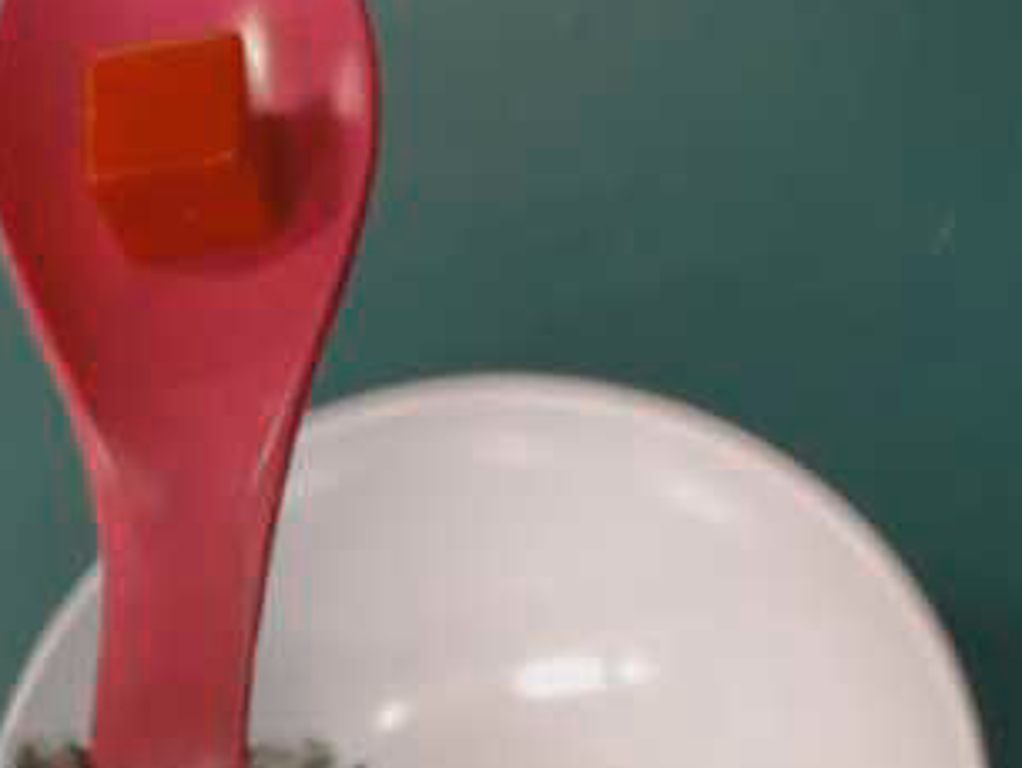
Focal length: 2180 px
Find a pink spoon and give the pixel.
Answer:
(179,384)
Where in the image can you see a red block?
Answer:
(179,145)
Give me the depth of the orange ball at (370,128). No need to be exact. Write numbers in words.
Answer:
Can't see any orange ball.
